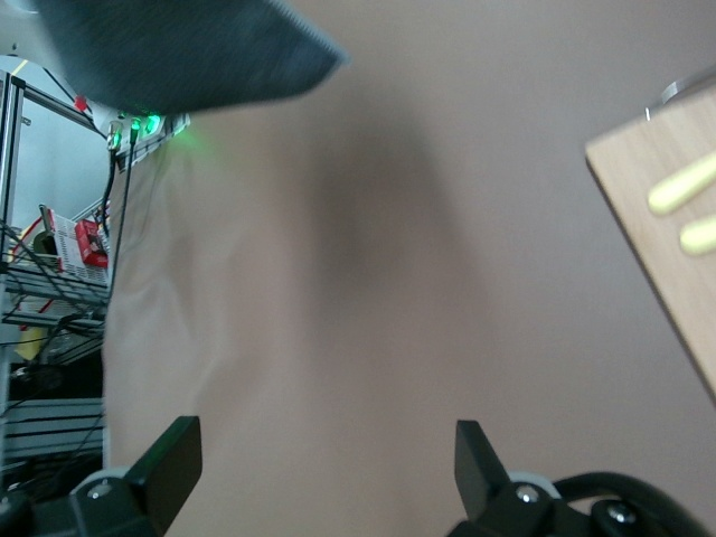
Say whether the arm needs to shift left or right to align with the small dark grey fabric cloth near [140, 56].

left

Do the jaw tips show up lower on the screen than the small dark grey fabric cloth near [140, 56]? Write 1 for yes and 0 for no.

1

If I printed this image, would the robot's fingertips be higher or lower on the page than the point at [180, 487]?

higher

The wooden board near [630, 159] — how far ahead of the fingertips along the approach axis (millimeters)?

282

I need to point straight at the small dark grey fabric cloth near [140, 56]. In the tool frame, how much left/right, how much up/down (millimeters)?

left by 125, then up by 180

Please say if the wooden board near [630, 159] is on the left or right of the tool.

right

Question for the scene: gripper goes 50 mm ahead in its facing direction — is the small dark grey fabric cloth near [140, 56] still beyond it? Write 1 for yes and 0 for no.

1

